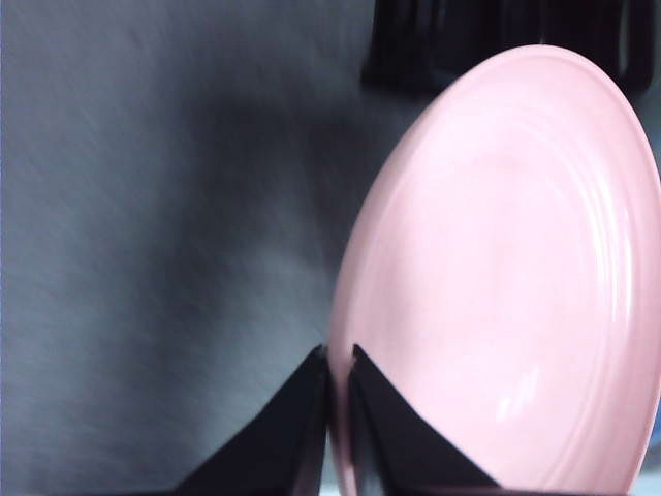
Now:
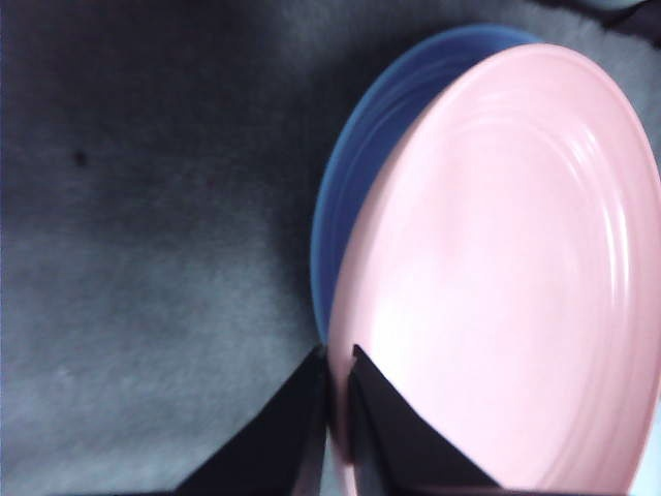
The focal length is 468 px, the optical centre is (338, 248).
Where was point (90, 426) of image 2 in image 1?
hidden
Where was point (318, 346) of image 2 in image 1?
on the gripper
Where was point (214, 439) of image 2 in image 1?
hidden
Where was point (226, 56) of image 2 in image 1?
hidden
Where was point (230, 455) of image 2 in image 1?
on the gripper
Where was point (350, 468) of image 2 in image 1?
moved
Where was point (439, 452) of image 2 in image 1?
on the gripper
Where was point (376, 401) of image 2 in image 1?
on the gripper
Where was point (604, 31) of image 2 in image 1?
out of view
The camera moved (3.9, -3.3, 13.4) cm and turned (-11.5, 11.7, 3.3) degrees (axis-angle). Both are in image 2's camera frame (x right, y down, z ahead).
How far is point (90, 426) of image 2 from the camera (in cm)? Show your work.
Match in image 1: hidden, so can't triangulate
Estimated depth ≈ 16.5 cm
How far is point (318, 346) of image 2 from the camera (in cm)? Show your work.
Match in image 1: it moves with the camera, so can't triangulate
Estimated depth ≈ 12.0 cm
